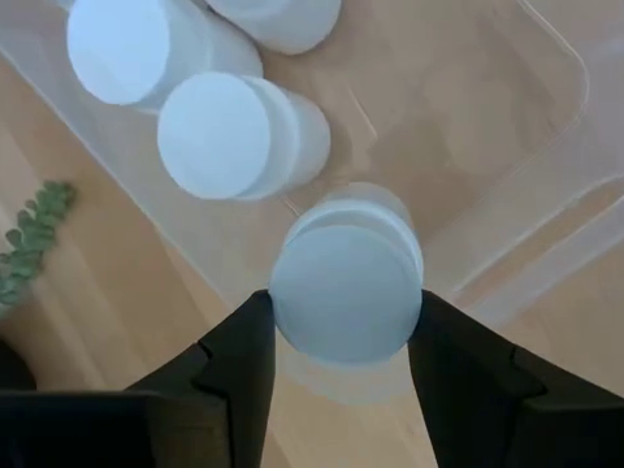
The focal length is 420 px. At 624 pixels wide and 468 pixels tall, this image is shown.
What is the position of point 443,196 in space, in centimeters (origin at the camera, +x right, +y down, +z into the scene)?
(5.4, -1.5, 17.7)

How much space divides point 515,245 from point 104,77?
0.529 ft

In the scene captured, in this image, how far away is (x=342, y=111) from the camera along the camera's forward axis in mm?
180

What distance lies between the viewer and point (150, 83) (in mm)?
118

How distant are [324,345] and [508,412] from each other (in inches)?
1.74

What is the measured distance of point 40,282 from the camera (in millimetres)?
232

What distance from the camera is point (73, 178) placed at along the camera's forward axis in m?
0.216

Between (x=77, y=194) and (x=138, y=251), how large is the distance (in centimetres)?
4.6

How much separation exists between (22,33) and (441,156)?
0.217 m

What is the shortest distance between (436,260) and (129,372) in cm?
17.5

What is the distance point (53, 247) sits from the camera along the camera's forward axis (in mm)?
226

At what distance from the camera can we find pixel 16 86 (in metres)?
0.214

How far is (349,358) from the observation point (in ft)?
0.317

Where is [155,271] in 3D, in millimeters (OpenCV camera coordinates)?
(-81, 19, 214)

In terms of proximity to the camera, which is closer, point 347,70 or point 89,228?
point 347,70

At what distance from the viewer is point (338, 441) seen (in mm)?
207

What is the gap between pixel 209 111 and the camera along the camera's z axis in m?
0.115

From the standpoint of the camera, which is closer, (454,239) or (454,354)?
(454,354)

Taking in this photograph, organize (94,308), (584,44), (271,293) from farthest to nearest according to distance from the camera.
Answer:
(94,308), (584,44), (271,293)

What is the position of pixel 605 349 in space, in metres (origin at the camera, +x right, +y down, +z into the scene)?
(0.118, 0.046, 0.174)

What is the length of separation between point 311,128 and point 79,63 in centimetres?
7.5

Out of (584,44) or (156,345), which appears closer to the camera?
(584,44)

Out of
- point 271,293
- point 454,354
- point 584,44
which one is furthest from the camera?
point 584,44
